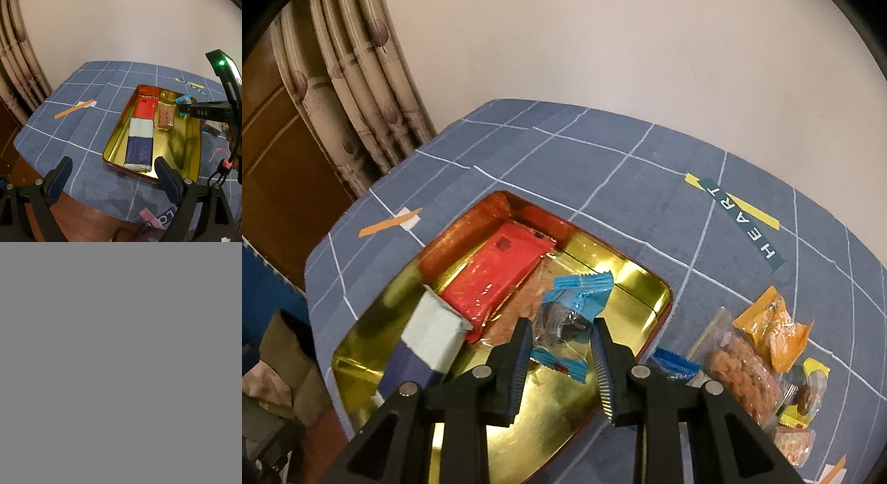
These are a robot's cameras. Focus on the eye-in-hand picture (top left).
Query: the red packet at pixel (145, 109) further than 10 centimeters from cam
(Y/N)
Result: Y
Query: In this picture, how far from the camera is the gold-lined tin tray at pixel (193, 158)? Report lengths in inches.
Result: 7.9
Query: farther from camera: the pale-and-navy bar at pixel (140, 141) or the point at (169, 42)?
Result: point at (169, 42)
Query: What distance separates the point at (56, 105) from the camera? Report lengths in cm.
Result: 36.1
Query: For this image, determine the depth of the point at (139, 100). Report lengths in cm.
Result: 32.0
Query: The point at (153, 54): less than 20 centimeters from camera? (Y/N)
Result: N
